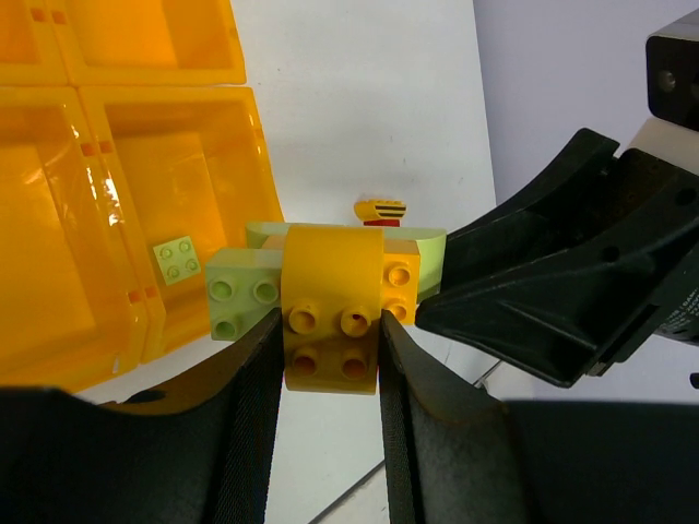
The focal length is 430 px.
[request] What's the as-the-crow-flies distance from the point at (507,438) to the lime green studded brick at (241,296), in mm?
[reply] 125 millimeters
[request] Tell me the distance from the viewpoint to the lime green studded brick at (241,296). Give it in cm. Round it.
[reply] 15 centimeters
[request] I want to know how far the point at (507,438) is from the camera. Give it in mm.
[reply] 35 millimeters
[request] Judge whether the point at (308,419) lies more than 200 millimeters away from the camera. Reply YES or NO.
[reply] YES
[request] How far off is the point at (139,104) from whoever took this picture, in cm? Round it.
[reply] 26 centimeters
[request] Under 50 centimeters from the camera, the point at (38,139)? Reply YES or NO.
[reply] YES
